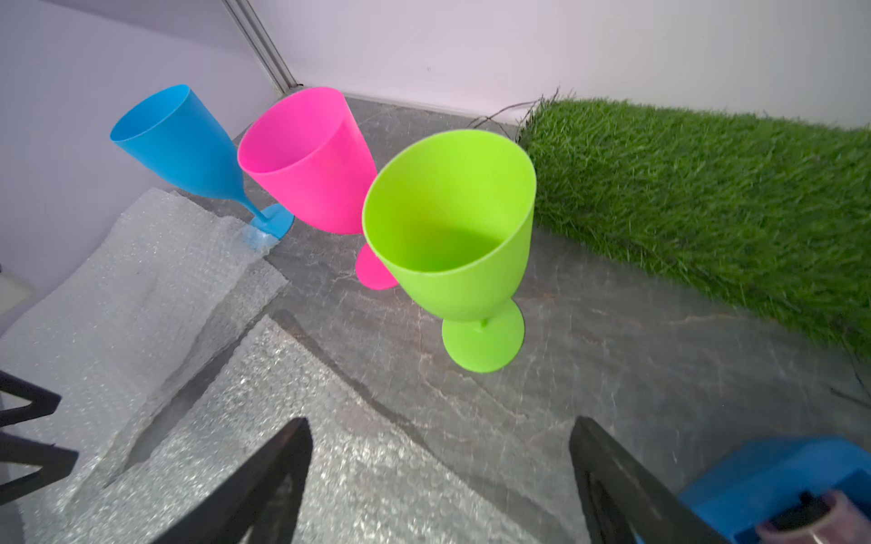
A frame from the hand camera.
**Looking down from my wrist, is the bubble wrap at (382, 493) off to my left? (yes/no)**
yes

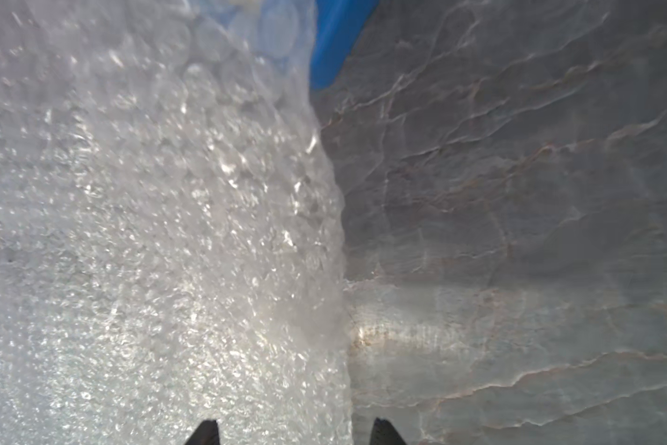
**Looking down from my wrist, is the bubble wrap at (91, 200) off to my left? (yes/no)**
yes

